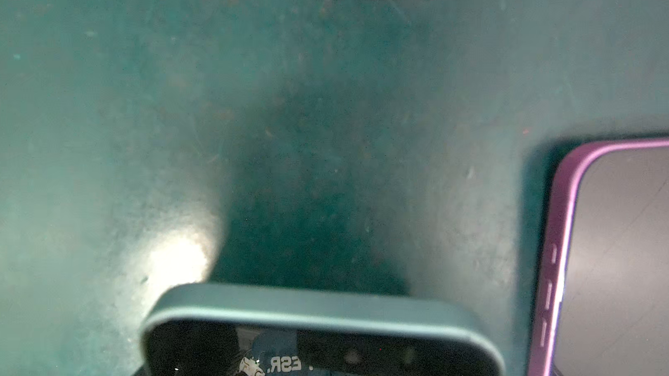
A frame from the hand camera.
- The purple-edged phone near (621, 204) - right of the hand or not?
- Yes.
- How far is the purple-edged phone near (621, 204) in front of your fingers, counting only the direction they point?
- 0.5 inches.
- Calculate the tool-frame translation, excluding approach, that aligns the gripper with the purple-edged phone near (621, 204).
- Right: 4.0 inches; up: 1.5 inches.
